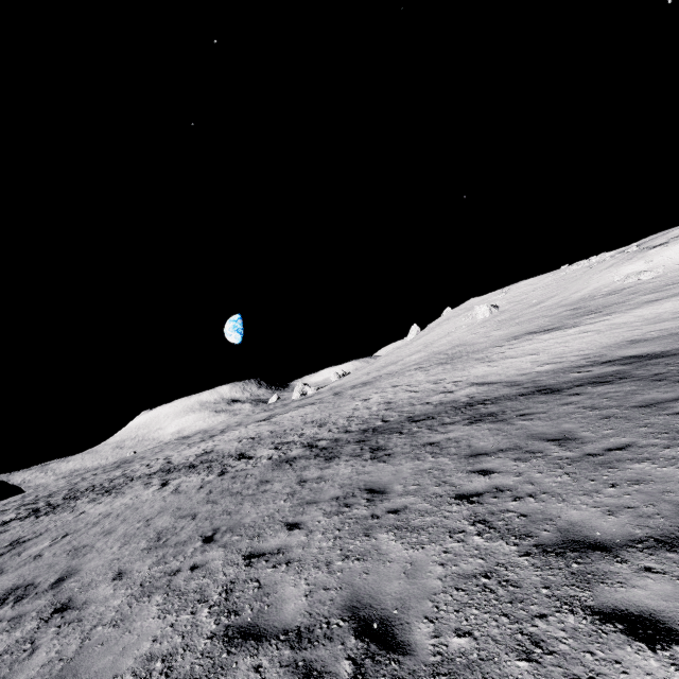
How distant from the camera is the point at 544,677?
264 cm

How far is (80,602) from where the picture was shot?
22.4ft

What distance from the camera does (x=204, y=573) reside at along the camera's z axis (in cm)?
632

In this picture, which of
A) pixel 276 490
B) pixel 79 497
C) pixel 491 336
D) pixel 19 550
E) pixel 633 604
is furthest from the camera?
pixel 491 336

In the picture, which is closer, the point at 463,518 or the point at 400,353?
the point at 463,518

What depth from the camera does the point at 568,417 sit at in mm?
8586

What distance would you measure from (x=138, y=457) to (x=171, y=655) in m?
64.5

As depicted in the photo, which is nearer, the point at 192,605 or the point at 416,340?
the point at 192,605

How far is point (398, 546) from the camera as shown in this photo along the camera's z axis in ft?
16.9

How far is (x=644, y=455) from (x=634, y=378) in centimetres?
617

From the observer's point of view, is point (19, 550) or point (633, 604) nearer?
point (633, 604)

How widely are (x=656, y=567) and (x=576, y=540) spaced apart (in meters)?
0.79

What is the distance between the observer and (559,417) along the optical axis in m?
8.80

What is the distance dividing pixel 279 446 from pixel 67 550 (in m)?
10.0

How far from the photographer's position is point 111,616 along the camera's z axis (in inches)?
228

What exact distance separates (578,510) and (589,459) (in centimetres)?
179

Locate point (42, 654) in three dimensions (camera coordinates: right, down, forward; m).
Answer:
(-4.63, 4.92, 5.30)

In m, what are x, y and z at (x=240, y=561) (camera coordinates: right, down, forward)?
(-1.85, 4.15, 6.33)

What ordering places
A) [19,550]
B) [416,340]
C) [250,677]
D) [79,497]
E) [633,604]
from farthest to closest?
1. [416,340]
2. [79,497]
3. [19,550]
4. [250,677]
5. [633,604]

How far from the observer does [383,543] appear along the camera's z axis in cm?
536

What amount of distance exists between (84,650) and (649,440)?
970 centimetres

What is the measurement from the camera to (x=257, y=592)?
5117 mm

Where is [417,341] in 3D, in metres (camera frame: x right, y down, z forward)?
(15.50, 0.32, 67.50)
